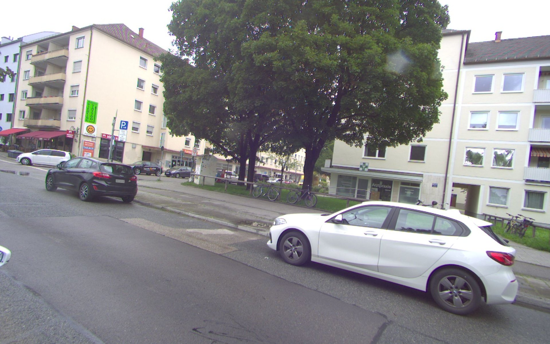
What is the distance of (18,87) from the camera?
40932 mm

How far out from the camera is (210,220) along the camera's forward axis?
356 inches

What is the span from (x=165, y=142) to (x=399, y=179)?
30.5m

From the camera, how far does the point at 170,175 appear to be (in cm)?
3335

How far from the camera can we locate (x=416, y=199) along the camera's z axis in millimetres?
25347

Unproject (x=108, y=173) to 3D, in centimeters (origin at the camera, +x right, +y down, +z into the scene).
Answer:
(-568, -19, 960)

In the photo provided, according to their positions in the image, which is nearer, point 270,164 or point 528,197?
point 528,197

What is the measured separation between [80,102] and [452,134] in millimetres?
38302

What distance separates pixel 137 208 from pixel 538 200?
27579 millimetres

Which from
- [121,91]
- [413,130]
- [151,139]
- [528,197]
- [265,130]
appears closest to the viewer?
[265,130]

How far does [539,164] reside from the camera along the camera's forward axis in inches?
883

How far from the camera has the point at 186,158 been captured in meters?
42.7

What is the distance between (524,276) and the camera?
6536mm

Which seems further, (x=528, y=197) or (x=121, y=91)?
(x=121, y=91)

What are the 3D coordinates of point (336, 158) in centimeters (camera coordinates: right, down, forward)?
(621, -212, 2905)

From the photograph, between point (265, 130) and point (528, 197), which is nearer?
point (265, 130)

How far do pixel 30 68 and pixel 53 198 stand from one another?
43.4 metres

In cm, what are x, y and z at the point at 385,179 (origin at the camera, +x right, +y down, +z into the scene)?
(1030, -8, 2665)

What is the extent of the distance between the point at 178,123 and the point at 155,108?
24699 mm

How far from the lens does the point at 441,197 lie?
24348 mm

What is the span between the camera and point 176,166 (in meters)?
40.9

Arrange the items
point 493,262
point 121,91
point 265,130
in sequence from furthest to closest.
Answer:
point 121,91, point 265,130, point 493,262

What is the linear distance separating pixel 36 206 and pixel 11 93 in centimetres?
4953
